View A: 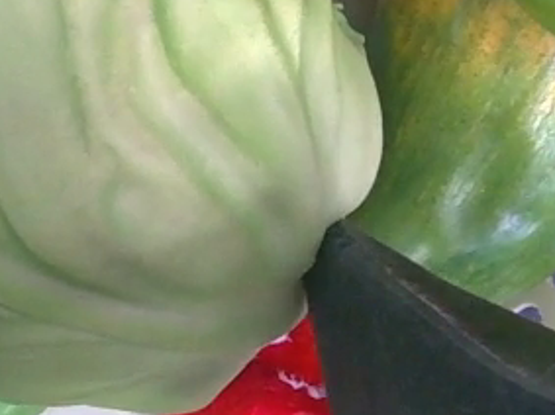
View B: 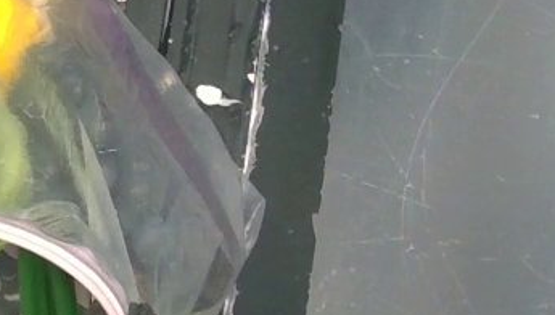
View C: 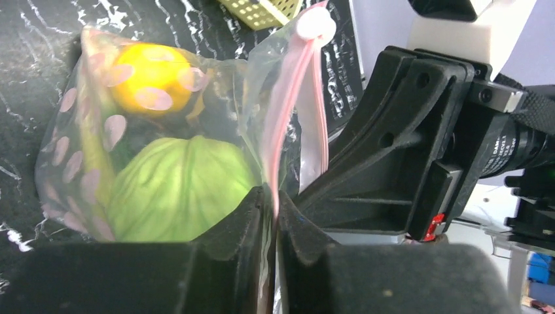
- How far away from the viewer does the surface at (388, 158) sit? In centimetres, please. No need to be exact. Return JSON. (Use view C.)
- {"answer_cm": 16}
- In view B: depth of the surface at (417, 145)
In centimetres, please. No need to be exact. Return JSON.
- {"answer_cm": 52}
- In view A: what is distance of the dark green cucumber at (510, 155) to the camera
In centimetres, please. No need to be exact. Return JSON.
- {"answer_cm": 17}
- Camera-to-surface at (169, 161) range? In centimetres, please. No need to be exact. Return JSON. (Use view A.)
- {"answer_cm": 11}
